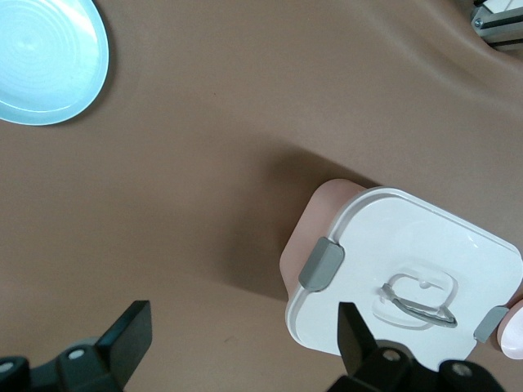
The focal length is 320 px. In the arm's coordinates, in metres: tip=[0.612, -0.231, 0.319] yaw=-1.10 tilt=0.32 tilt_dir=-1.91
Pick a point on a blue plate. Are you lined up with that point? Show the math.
Blue plate: pixel (53, 40)
Spot straight below the gripper: (207, 175)
Error right in the picture ≈ -0.166 m
Error up in the picture ≈ 0.178 m
Picture right, in the arm's axes = (cos(yaw), sin(yaw)) = (cos(-1.10), sin(-1.10)) = (0.454, -0.891)
Picture up, in the arm's axes = (-sin(yaw), cos(yaw)) = (0.891, 0.454)
Move = error right × picture right + error up × picture up = -0.166 × (0.454, -0.891) + 0.178 × (0.891, 0.454) = (0.083, 0.229) m
Goal = tip + move = (0.612, -0.231) + (0.083, 0.229) = (0.695, -0.002) m
Length of the move = √(0.083² + 0.229²) = 0.244 m
Lined up (within 0.02 m)? 0.244 ≥ 0.02, so no
